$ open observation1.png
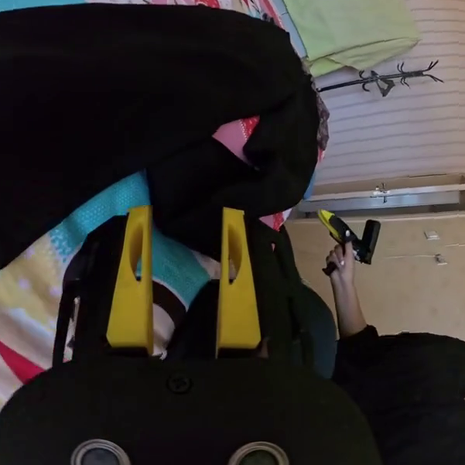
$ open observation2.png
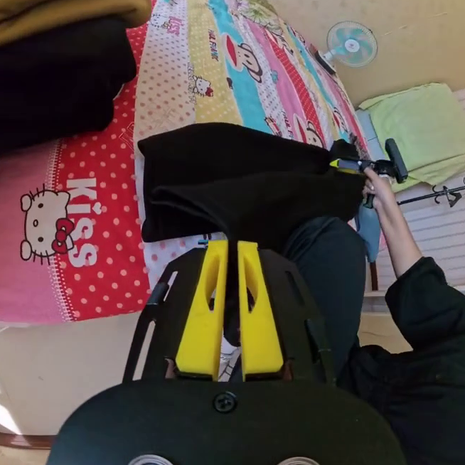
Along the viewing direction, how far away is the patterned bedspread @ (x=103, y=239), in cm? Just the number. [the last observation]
20.3
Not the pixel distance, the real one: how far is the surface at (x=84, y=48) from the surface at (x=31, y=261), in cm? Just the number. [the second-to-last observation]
15.0
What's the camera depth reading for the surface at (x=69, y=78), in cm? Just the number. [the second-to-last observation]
9.3
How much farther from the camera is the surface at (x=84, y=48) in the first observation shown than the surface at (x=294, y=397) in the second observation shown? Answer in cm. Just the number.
5.0
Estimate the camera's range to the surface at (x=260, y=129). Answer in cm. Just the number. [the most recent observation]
42.6
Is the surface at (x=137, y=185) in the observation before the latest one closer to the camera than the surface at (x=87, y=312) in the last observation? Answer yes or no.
yes
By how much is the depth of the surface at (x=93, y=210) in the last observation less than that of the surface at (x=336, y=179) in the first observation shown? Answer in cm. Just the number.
204.4
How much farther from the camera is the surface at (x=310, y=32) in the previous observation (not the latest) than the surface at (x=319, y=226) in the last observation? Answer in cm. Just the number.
91.0
